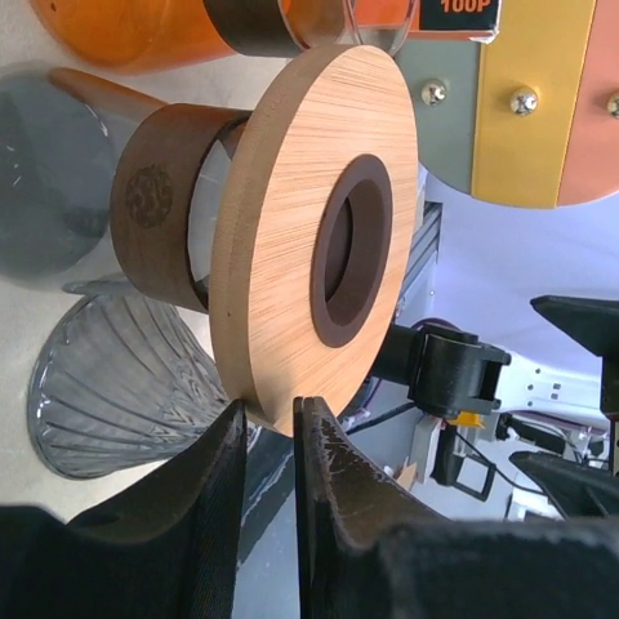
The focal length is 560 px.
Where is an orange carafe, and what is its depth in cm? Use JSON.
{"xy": [132, 35], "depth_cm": 24.6}
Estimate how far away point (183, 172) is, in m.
0.16
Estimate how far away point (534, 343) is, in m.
0.86
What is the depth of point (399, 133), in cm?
18.0
